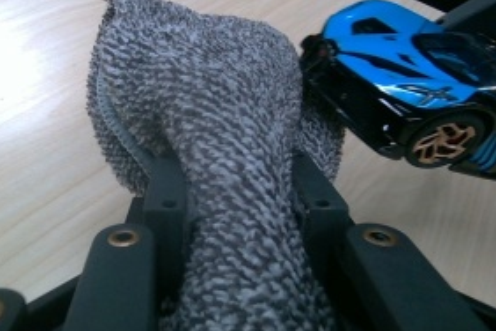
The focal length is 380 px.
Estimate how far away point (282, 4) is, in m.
0.355
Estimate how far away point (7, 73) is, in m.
0.243
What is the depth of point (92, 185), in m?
0.196
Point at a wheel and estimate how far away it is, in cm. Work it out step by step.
Location: (451, 134)
Opposite edges: (404, 154), (484, 127)
Span in the image = √((484 - 404)² + (154 - 127)²) = 84 px
Actual span ≈ 2.4 cm
Depth = focal length · actual span / span in the image = 380 · 2.4 / 84 = 10.9 cm
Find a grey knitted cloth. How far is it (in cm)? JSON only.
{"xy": [194, 87], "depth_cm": 8.5}
